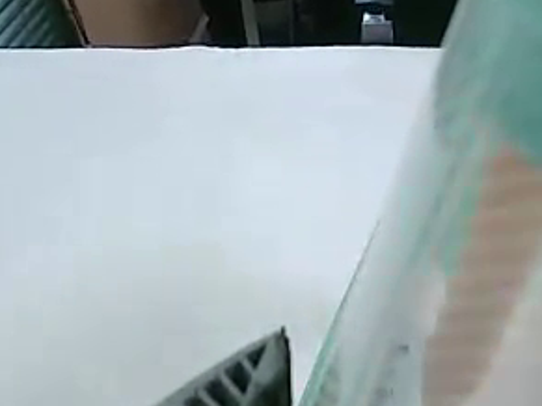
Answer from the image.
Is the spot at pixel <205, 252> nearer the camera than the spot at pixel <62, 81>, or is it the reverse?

the spot at pixel <205, 252>

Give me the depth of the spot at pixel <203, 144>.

40.0 centimetres

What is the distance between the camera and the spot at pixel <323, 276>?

31.6 centimetres

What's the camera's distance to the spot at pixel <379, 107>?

39.8 centimetres

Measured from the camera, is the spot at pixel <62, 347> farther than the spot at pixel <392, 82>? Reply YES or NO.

NO

